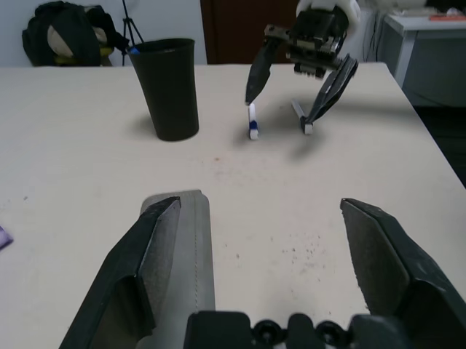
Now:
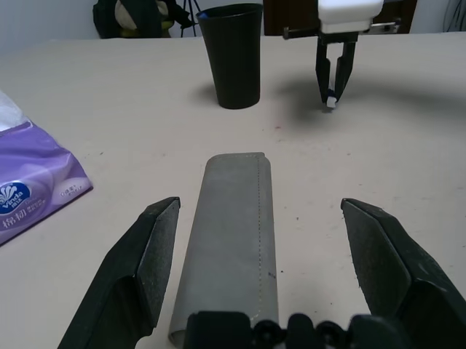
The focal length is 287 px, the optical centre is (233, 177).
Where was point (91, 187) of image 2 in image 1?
[10, 241]
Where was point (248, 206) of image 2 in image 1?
[185, 251]
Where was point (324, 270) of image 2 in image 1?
[266, 311]
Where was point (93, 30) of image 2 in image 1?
[24, 56]
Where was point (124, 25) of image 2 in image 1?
[58, 51]
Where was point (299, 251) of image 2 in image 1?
[240, 293]
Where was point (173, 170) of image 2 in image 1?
[107, 213]
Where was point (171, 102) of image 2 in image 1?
[107, 137]
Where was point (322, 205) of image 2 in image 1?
[262, 239]
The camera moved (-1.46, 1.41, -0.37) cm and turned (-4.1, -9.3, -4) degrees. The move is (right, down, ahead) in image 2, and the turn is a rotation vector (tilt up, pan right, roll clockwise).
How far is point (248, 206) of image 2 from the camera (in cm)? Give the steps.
Match in image 1: (185, 251)
Lens distortion: small
Without the rotation = (185, 251) rotated by (4.1, 9.3, 4) degrees = (228, 227)
Parallax in y = 227 − 206 = 21 px
Pixels from centre = 227 − 177 = 50 px
Depth = (focal length × move down − pixels from centre × move ahead) ÷ parallax = (287 × 1.41 − 50 × (-0.37)) ÷ 21 = (404.67 − (-18.5)) ÷ 21 = 423.17 ÷ 21 = 20.2 cm
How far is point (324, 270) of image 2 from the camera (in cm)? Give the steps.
Match in image 1: (266, 311)
Lens distortion: small
Without the rotation = (266, 311) rotated by (4.1, 9.3, 4) degrees = (304, 294)
Parallax in y = 294 − 270 = 24 px
Pixels from centre = 294 − 177 = 117 px
Depth = (focal length × move down − pixels from centre × move ahead) ÷ parallax = (287 × 1.41 − 117 × (-0.37)) ÷ 24 = (404.67 − (-43.29)) ÷ 24 = 447.96 ÷ 24 = 18.7 cm
